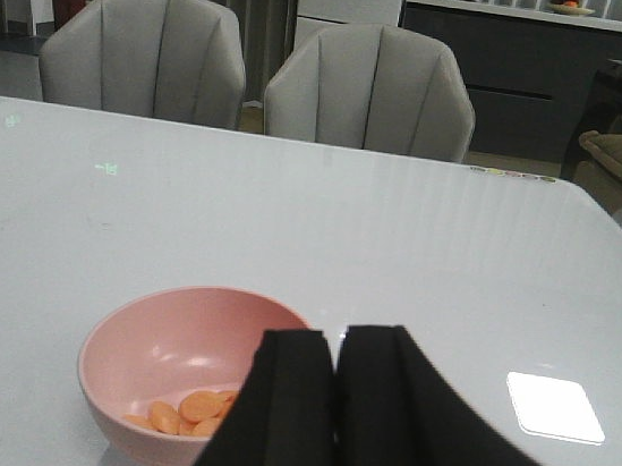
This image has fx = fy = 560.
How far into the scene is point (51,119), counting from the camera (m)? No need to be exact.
0.86 m
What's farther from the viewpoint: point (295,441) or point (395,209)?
point (395,209)
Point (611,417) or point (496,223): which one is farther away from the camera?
point (496,223)
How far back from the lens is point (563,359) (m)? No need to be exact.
0.46 m
